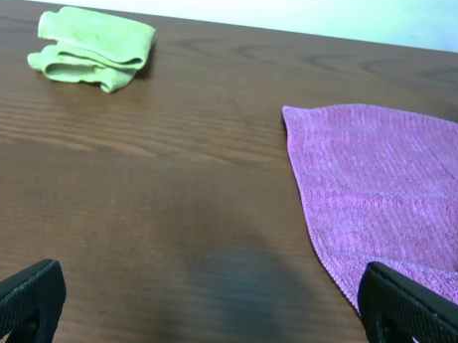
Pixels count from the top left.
How far would my fingertips travel in a straight line to get to the cloth at [415, 208]?
Answer:
29 centimetres.
